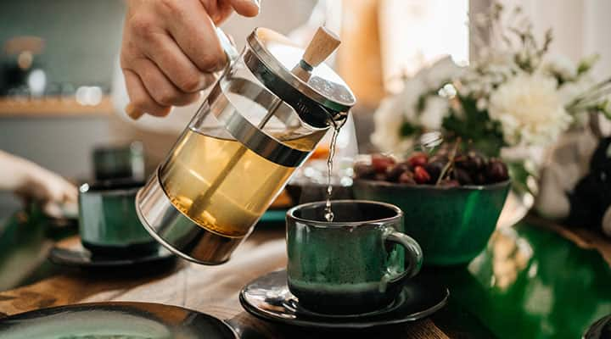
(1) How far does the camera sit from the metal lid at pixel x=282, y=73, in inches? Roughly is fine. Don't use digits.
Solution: Twenty-seven inches
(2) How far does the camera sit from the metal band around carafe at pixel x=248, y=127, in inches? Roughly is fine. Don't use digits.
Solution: Twenty-eight inches
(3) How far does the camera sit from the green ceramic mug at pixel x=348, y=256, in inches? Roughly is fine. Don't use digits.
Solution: Twenty-six inches
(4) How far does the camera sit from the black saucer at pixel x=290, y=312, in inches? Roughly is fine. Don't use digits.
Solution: Twenty-seven inches
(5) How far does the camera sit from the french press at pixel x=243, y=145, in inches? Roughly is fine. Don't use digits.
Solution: Twenty-eight inches
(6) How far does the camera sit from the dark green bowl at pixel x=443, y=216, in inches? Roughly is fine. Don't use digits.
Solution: Thirty-three inches
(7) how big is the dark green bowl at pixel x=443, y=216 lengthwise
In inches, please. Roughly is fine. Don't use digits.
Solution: Five inches
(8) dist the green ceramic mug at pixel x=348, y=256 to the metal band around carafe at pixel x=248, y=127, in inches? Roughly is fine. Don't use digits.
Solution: Five inches
